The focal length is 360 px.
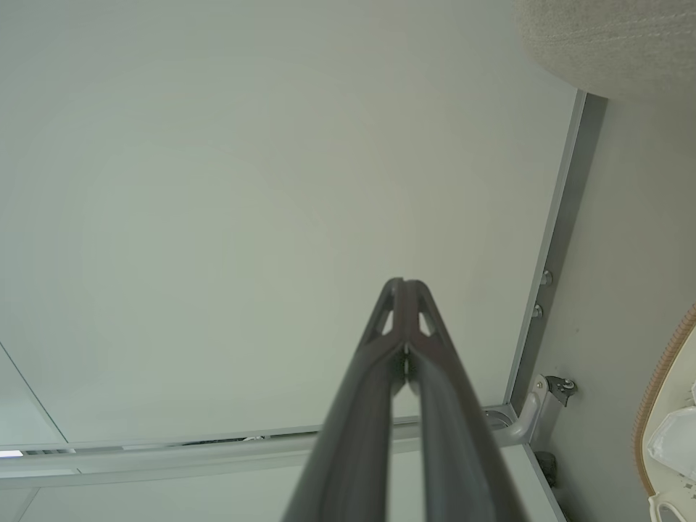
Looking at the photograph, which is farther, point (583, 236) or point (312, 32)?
point (583, 236)

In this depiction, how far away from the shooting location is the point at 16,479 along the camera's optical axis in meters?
0.882

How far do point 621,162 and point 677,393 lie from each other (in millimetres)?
442

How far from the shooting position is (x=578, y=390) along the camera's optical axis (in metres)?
0.706

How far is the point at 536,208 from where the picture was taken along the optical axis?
68.9 cm

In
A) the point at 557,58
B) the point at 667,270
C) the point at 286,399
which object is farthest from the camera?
the point at 286,399

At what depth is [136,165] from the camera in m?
0.663

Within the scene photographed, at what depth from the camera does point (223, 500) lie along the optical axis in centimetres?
82.6

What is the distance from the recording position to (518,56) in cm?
57.7

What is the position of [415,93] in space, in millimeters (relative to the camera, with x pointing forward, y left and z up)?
(613, -116, 286)

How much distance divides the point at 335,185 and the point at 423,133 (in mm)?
186

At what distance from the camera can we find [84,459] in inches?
35.28

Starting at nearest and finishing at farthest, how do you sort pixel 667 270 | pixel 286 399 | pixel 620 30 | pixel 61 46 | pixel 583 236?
pixel 620 30 → pixel 667 270 → pixel 61 46 → pixel 583 236 → pixel 286 399

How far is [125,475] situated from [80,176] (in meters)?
0.716

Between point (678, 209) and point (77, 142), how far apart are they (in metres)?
0.963

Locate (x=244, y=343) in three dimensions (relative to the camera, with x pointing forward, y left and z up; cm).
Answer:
(83.6, 23.7, -19.0)

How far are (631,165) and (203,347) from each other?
941 millimetres

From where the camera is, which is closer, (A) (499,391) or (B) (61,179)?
(B) (61,179)

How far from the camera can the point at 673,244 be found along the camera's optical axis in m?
0.482

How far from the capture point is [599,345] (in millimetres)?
641

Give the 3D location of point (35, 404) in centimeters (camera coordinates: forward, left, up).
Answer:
(87.5, 73.9, -34.2)

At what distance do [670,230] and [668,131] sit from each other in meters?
0.155

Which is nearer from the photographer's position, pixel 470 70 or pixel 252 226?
pixel 470 70
